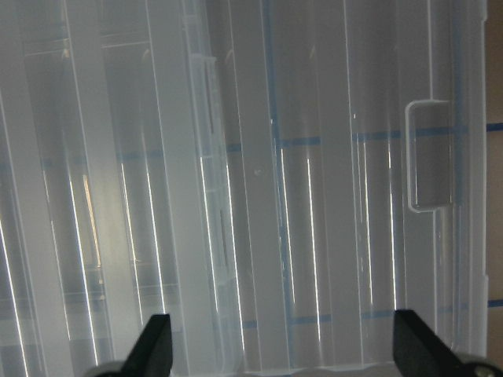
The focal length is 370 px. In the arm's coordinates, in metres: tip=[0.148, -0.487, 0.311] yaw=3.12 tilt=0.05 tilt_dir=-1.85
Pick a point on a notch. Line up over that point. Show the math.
Notch: pixel (431, 164)
Going straight down, the gripper lands at: (260, 217)
Gap right in the image ≈ 0.220 m
Gap up in the image ≈ 0.064 m
Image right, in the arm's axes = (cos(yaw), sin(yaw)) = (cos(3.12), sin(3.12)) = (-1.000, 0.022)
Image up, in the arm's axes = (-sin(yaw), cos(yaw)) = (-0.022, -1.000)
Move = gap right * image right + gap up * image up = 0.220 * (-1.000, 0.022) + 0.064 * (-0.022, -1.000) = (-0.221, -0.059) m
New position = tip + move = (0.148, -0.487) + (-0.221, -0.059) = (-0.073, -0.546) m
Length of the move = sqrt((-0.221)^2 + (-0.059)^2) = 0.229 m
Lined up already (within 0.02 m)? 0.229 >= 0.02, so no
